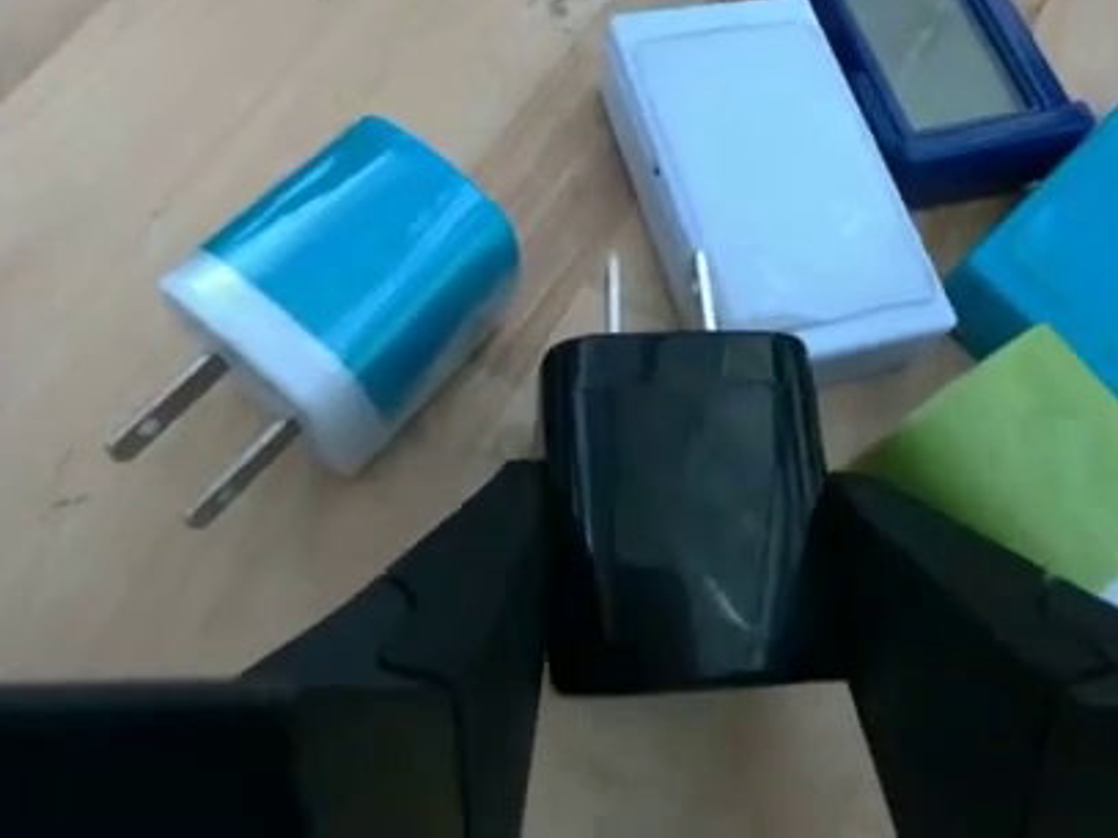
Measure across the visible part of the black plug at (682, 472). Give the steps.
Real span ≈ 3.7 cm
Opposite edges: (677, 334), (691, 688)
Apparent span = √((691 − 677)² + (688 − 334)²) = 354 px
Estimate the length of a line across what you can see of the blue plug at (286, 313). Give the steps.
Real span ≈ 3.1 cm
Opposite edges: (211, 238), (402, 428)
Apparent span = √((402 − 211)² + (428 − 238)²) = 269 px
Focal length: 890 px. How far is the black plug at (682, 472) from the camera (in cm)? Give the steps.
Depth = focal length × real span / apparent span = 890 × 3.7 / 354 = 9.3 cm
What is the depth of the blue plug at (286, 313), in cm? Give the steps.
Depth = focal length × real span / apparent span = 890 × 3.1 / 269 = 10.3 cm
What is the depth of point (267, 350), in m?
0.10
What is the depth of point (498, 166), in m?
0.15
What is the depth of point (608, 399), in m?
0.10
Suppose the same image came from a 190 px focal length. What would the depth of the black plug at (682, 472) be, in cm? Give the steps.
Depth = focal length × real span / apparent span = 190 × 3.7 / 354 = 2.0 cm
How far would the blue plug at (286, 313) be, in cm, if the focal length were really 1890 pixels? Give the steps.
Depth = focal length × real span / apparent span = 1890 × 3.1 / 269 = 21.8 cm
